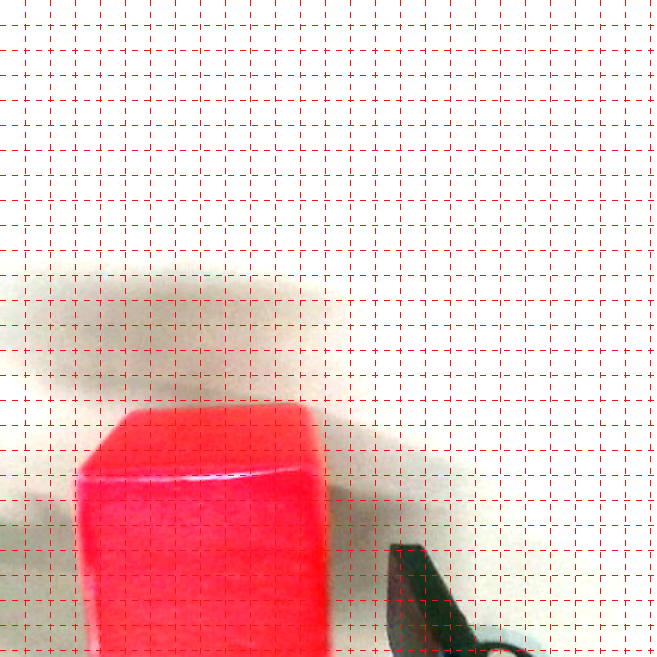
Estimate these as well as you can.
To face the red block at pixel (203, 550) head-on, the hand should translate 0.6 cm to the right and 2.0 cm up.
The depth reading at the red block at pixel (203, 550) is 12.5 cm.
